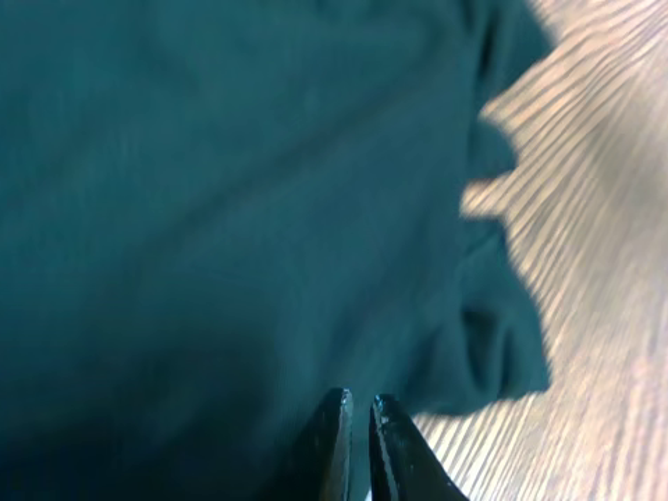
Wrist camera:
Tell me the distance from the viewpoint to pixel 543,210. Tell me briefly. About 0.236 metres.
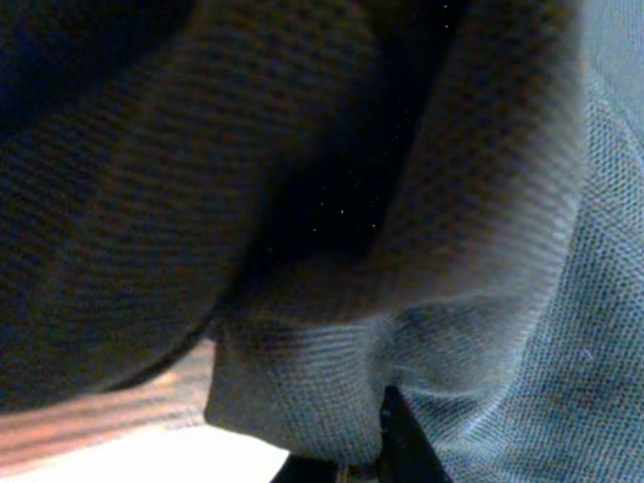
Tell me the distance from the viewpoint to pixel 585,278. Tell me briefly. About 0.088 metres.
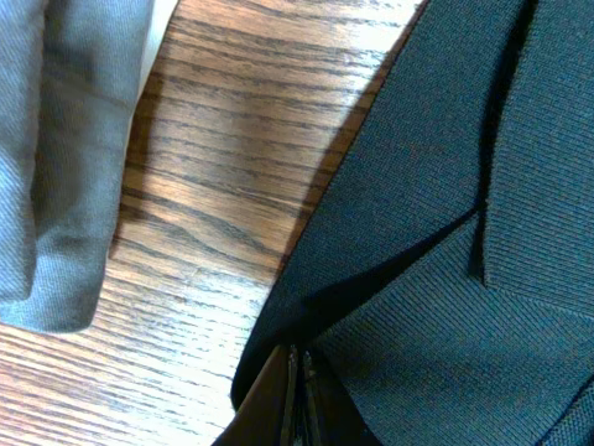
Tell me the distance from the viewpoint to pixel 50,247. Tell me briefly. About 0.078 metres.
